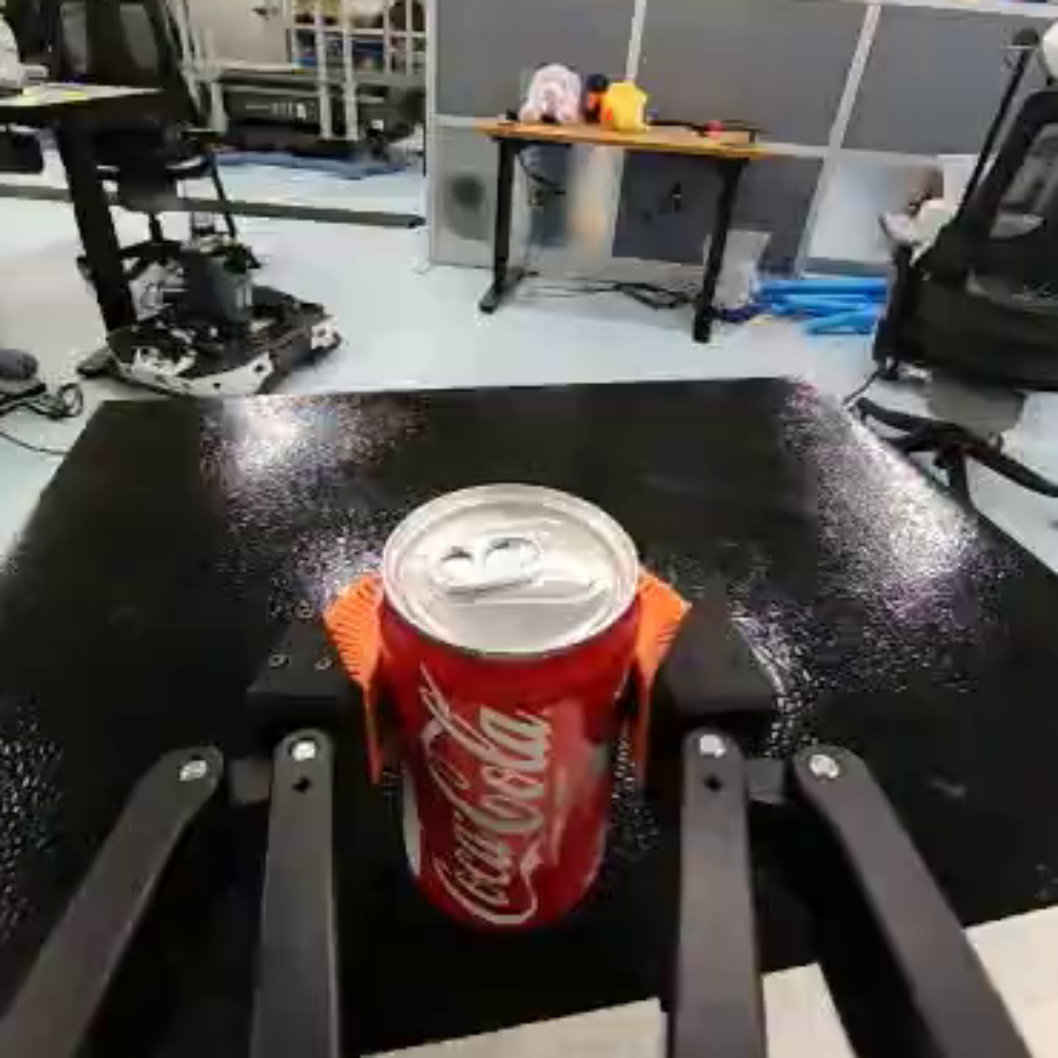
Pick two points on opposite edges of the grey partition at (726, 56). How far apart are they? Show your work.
Real span ≈ 77.5 cm
Opposite edges: (641, 42), (844, 76)
Span in pixels = √((844 − 641)² + (76 − 42)²) = 206 px
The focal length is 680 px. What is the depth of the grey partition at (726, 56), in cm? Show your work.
Depth = focal length × real span / span in pixels = 680 × 77.5 / 206 = 255.8 cm
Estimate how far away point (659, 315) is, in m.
2.904
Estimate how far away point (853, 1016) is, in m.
0.102
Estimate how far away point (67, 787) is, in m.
0.207
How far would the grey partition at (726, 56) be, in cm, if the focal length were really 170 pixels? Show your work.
Depth = focal length × real span / span in pixels = 170 × 77.5 / 206 = 64.0 cm
